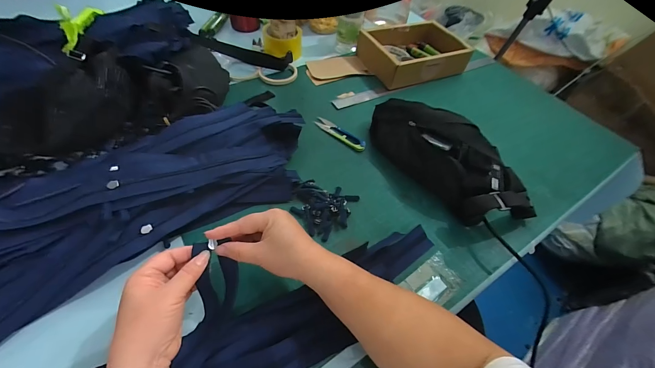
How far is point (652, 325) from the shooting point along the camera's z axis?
2.516 ft

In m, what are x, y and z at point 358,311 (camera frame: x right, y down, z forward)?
(0.034, 0.139, 0.307)

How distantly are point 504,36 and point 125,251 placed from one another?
61.33 inches

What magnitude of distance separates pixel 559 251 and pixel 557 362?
1.312 ft

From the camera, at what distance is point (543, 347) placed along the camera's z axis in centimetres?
101.5

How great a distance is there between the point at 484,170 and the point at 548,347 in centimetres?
98.0

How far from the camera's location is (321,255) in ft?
1.02

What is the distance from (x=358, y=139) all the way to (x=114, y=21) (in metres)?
0.64

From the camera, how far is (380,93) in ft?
2.15

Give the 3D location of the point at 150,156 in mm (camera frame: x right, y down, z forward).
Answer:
(-247, -39, 394)

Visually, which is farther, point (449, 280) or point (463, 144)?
point (463, 144)

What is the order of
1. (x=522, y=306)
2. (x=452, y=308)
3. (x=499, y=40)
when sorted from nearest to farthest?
(x=452, y=308)
(x=522, y=306)
(x=499, y=40)

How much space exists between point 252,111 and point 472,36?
5.357ft

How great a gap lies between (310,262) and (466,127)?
38.5cm

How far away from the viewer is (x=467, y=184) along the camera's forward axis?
440mm

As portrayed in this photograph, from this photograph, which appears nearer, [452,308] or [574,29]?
[452,308]

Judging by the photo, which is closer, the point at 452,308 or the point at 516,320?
the point at 452,308

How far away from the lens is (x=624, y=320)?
835 millimetres

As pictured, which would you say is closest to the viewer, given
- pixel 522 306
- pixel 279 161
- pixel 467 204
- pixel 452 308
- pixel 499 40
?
pixel 452 308

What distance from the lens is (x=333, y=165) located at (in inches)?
20.40

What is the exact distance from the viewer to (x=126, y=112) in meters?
0.49

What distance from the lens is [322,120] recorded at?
1.927 ft

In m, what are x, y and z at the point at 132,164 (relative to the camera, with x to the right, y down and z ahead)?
(-0.263, -0.026, 0.381)
